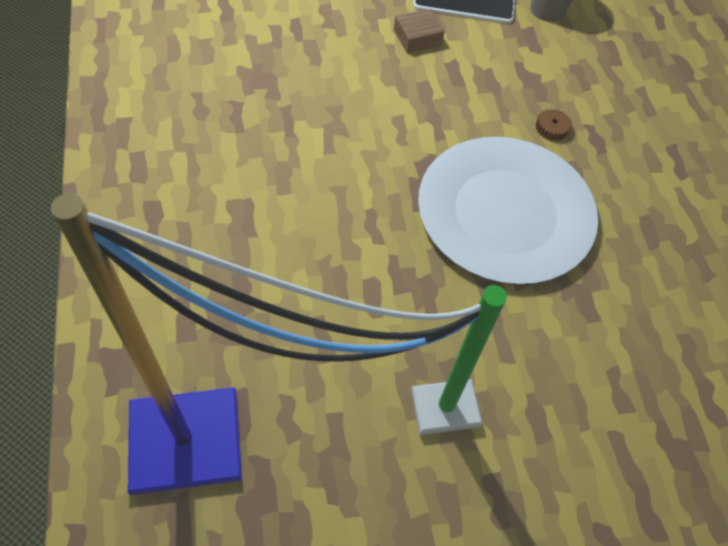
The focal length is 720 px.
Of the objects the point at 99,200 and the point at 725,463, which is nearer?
the point at 725,463

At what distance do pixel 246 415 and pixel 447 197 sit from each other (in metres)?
0.382

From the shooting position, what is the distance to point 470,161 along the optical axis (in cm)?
96.8

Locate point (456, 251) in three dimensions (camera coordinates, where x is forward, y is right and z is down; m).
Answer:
(0.889, 0.115, -0.027)

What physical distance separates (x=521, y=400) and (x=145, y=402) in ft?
1.356

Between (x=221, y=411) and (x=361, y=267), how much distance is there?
24.7cm

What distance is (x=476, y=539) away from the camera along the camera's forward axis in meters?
0.727

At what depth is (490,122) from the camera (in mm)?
1021

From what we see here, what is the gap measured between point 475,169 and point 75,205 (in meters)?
0.654

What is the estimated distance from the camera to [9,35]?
7.173 feet

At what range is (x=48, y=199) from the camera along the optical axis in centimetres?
188.7

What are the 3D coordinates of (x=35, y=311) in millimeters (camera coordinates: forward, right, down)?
(1719, -789, 93)

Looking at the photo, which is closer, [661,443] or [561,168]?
[661,443]

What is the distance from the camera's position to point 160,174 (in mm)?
940

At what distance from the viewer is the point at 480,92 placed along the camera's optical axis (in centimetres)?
105.0

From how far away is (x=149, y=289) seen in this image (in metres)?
0.482

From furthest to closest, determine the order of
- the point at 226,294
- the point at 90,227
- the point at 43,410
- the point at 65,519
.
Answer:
the point at 43,410, the point at 65,519, the point at 226,294, the point at 90,227
